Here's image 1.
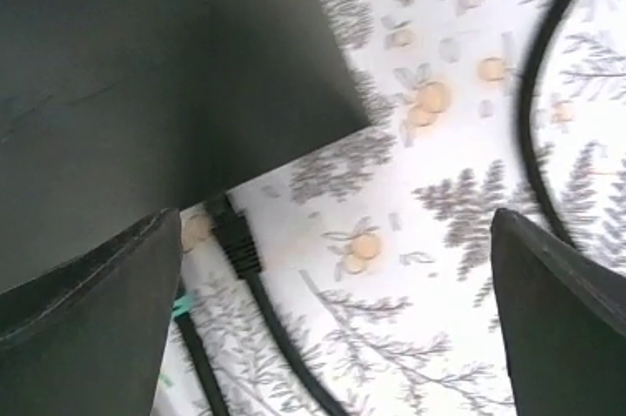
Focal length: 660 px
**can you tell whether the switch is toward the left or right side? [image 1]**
Left

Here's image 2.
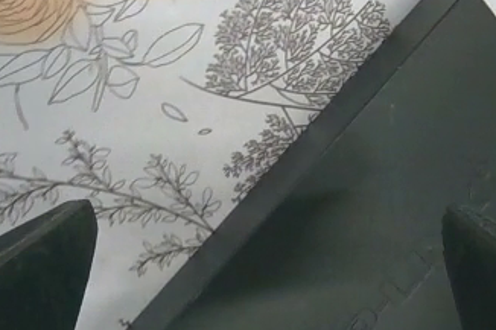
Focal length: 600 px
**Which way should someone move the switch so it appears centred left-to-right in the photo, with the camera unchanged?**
Left

